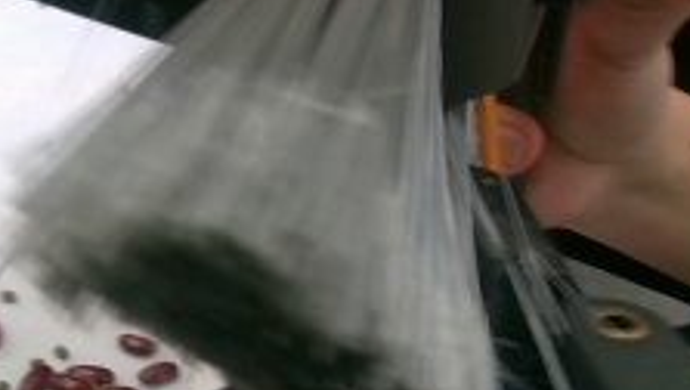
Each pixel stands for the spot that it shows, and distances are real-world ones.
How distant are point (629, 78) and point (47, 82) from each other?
36.2cm

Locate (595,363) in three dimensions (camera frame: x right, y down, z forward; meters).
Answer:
(0.025, 0.017, 0.067)

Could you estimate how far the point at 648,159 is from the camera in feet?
0.743

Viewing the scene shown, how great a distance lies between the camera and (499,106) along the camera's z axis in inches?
6.79

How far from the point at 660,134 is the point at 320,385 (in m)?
0.193

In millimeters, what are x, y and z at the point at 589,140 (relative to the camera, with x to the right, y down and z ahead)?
(73, -16, 200)

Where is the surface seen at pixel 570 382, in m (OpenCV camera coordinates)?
(0.024, 0.020, 0.069)

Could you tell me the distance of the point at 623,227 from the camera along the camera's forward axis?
0.248 m

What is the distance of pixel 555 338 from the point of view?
0.242 ft

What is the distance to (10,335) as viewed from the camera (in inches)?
10.00

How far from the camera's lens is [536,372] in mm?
73

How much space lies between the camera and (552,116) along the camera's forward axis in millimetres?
193

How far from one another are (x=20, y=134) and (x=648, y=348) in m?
0.368

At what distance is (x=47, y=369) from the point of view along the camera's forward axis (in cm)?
24.3

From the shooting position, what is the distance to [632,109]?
187 mm
